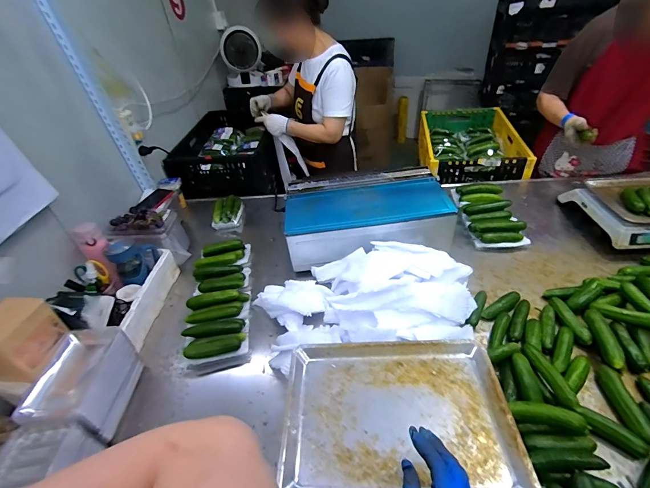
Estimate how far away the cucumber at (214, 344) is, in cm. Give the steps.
Edge pixels: (183, 350), (245, 339)
Actual span ≈ 15.5 cm
Span in pixels = √((245 − 183)² + (350 − 339)²) = 63 px
Focal length ≈ 330 px
Distance from the camera = focal length × actual span ÷ span in pixels = 330 × 15.5 ÷ 63 = 81.2 cm
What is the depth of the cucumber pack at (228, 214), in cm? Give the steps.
Edge pixels: (229, 195), (229, 232)
Actual span ≈ 14.4 cm
Span in pixels = 232 − 195 = 37 px
Distance from the camera = focal length × actual span ÷ span in pixels = 330 × 14.4 ÷ 37 = 128.4 cm
